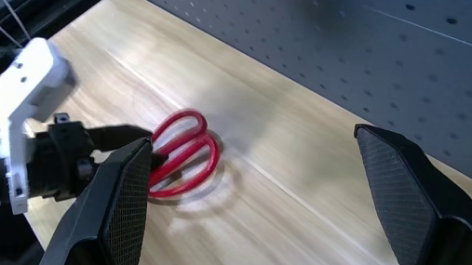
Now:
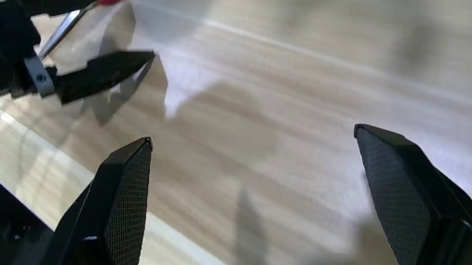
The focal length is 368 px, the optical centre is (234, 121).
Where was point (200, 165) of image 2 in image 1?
out of view
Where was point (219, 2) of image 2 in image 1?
[257, 144]
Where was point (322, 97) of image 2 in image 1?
[314, 248]
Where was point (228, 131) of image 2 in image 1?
[235, 248]
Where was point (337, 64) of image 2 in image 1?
[332, 227]
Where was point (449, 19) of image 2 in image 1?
hidden
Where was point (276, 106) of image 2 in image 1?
[278, 242]
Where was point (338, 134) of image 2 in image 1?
out of view
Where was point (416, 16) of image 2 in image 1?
hidden
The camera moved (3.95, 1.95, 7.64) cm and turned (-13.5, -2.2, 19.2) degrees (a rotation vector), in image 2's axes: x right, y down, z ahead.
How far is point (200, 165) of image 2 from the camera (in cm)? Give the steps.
Same point in image 1: out of view, so can't triangulate
Depth by eye ≈ 25.1 cm
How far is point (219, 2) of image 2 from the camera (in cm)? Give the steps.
Same point in image 1: (257, 144)
Lens distortion: small
With the camera's turn undone = (257, 144) rotated by (13.5, 2.2, -19.2) degrees = (263, 47)
Shift in y = 47 - 2 = 45 px
Pixels from centre = 47 - 121 = -74 px
Depth = (focal length · move down - pixels from centre · move ahead) / shift = (368 · 1.95 - (-74) · 7.64) / 45 = (717.6 - (-565.36)) / 45 = 1282.96 / 45 = 28.5 cm
